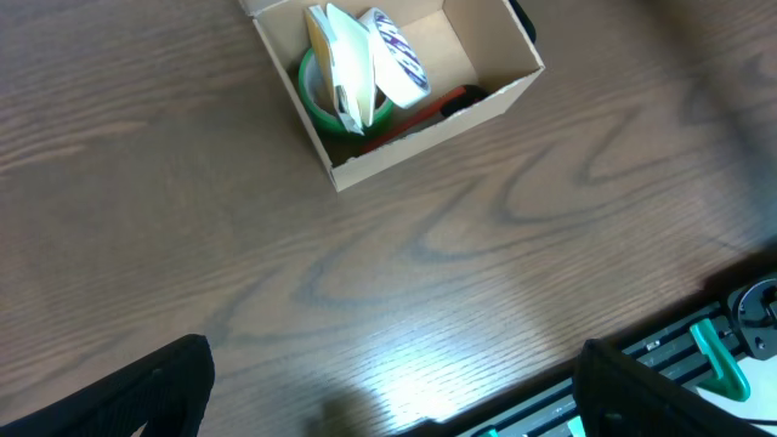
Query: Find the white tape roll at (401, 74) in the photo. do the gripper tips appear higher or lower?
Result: Lower
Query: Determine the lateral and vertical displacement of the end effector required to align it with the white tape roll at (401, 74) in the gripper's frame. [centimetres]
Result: 0.8 centimetres to the right; 3.6 centimetres up
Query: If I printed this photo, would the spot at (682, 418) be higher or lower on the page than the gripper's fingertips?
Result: Lower
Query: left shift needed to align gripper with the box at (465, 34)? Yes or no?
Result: No
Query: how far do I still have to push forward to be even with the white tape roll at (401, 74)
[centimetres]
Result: Approx. 27.8 centimetres
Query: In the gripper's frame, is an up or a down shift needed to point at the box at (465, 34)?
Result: Up
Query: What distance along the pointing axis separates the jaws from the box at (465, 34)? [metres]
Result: Approx. 0.371 metres
